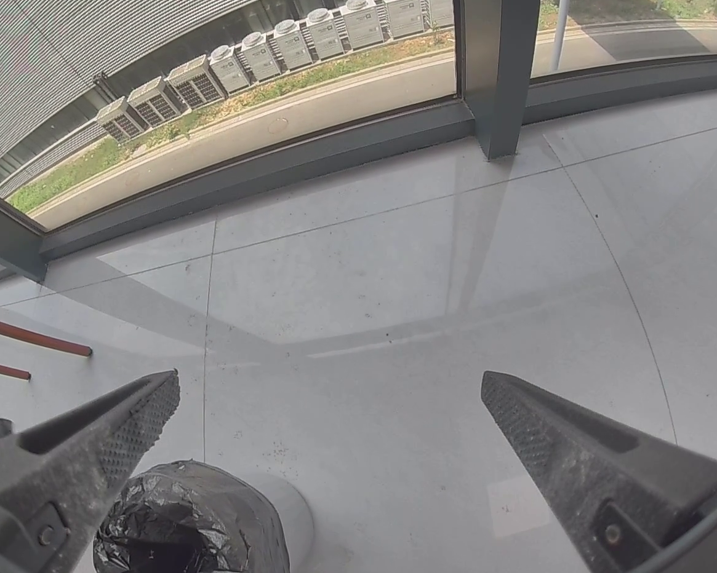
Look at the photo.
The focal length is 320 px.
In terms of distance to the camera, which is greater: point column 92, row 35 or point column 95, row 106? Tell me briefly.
Point column 95, row 106, I'd say.
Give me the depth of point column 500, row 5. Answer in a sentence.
It's roughly 0.315 metres from the lens.
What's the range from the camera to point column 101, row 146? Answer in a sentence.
Its depth is about 0.584 metres.
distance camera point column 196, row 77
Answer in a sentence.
Point column 196, row 77 sits about 0.499 metres away.
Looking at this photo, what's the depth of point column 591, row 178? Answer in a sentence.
The depth is 0.547 metres.
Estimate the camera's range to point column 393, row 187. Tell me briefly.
Maybe 0.645 metres.
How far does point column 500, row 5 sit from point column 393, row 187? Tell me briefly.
Just about 0.394 metres.
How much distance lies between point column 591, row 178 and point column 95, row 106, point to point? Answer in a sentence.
My estimate is 1.081 metres.
